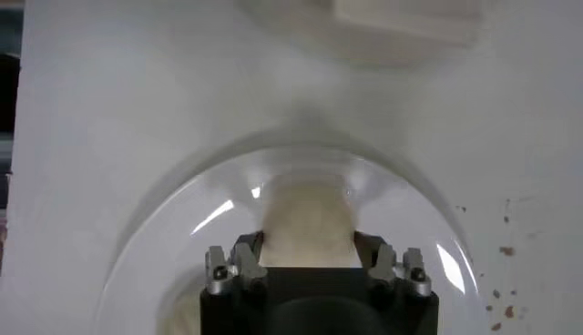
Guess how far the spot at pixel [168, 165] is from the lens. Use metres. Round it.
0.26 metres.
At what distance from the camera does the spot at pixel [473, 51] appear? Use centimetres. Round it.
30 centimetres.
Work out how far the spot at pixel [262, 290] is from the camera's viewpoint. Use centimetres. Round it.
14 centimetres.
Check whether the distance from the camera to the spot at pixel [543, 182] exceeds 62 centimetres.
Nope.
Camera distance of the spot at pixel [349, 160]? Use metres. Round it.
0.25 metres.
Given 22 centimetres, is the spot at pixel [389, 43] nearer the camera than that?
Nope.
